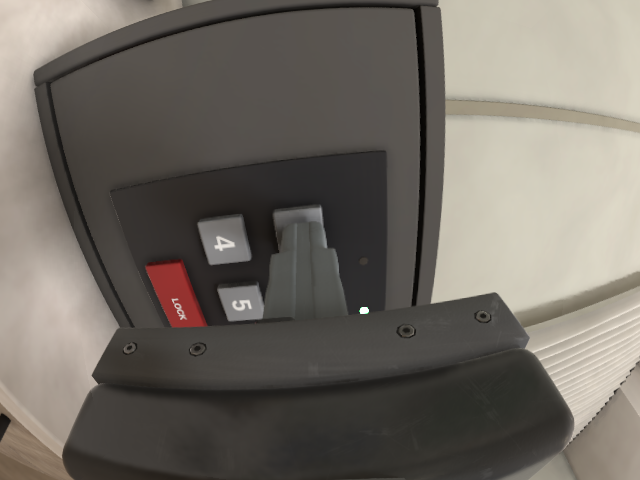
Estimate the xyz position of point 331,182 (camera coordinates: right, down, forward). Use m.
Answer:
(0.006, -0.030, 0.162)

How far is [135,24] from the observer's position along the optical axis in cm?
11.5

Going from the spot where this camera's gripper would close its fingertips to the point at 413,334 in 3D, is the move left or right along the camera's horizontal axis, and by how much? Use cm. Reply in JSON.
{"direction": "right", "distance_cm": 3.0}

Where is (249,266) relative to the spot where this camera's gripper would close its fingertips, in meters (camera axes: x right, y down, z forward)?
(-0.034, 0.016, 0.020)

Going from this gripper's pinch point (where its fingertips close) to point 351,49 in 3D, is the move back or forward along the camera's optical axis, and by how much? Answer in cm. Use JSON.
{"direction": "back", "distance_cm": 3.1}

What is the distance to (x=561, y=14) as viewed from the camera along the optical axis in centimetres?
35.8

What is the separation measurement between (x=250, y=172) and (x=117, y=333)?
0.105 metres

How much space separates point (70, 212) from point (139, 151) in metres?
0.072

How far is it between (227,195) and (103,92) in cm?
9.5

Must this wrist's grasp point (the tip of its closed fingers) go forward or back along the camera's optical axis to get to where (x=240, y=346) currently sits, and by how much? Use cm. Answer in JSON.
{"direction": "back", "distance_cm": 9.4}

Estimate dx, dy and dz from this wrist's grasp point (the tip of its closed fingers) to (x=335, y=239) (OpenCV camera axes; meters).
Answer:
(0.017, 0.000, 0.015)

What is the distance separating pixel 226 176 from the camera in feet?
0.513

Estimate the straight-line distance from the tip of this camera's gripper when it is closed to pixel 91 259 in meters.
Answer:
0.152

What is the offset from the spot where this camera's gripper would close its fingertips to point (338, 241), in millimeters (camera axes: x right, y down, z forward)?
(19, 1, 15)

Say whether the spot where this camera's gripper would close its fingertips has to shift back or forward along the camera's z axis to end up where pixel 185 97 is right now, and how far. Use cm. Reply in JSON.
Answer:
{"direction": "back", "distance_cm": 2.6}

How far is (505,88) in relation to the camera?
437 millimetres

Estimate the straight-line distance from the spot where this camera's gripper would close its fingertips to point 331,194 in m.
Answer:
0.028

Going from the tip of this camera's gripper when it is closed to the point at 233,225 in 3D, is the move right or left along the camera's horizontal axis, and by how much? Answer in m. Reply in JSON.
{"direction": "left", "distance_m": 0.039}

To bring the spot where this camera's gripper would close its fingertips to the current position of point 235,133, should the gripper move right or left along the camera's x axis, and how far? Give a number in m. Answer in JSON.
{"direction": "left", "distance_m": 0.035}

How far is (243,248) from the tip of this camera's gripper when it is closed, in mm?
36
